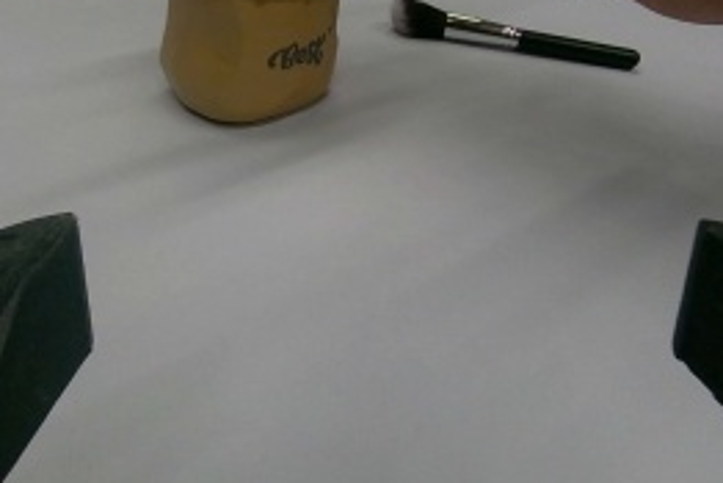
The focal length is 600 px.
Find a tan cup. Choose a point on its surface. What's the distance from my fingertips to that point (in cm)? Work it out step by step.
Where the fingertips would meet: pixel (372, 248), depth ≈ 11.4 cm
Tan cup: pixel (249, 42), depth ≈ 25.0 cm
Ahead = object depth - fingertip depth = 25.0 - 11.4 = 13.6 cm
Right of the fingertips ≈ -3.9 cm
Down from the fingertips ≈ -7.7 cm
Straight-line distance = sqrt(ahead^2 + right^2 + down^2) = sqrt(13.6^2 + (-3.9)^2 + (-7.7)^2) = 16.1 cm
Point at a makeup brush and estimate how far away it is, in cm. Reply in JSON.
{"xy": [423, 20], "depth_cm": 36.7}
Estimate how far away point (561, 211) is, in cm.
24.6
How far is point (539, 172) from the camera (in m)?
0.27
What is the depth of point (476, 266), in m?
0.21
